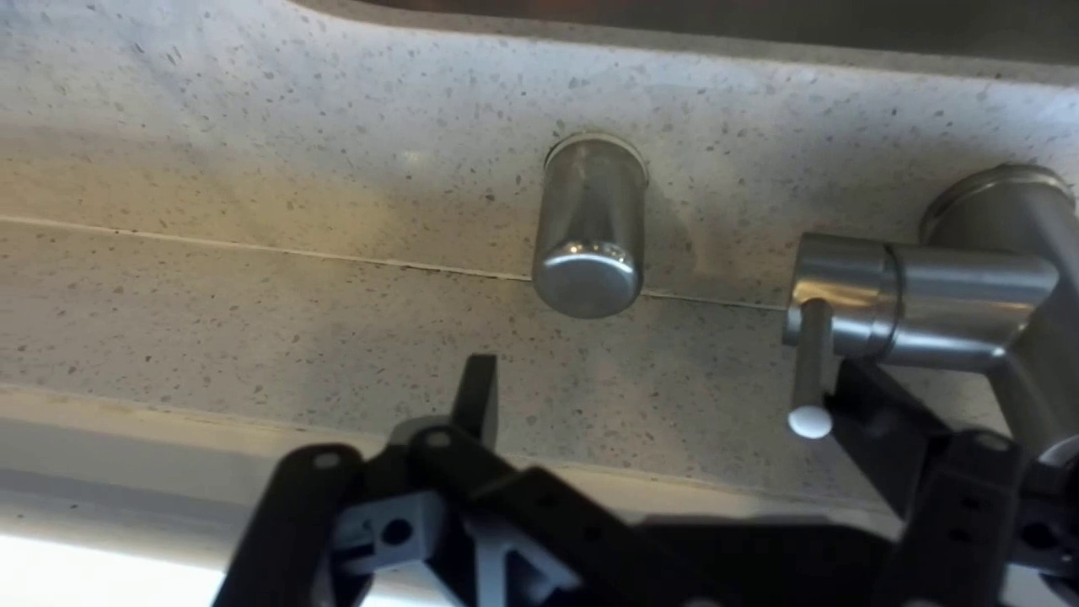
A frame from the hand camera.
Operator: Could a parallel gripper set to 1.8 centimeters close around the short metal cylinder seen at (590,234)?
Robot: no
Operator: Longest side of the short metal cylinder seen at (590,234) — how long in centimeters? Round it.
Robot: 8 centimeters
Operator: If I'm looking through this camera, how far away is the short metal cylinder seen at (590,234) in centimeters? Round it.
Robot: 22 centimeters
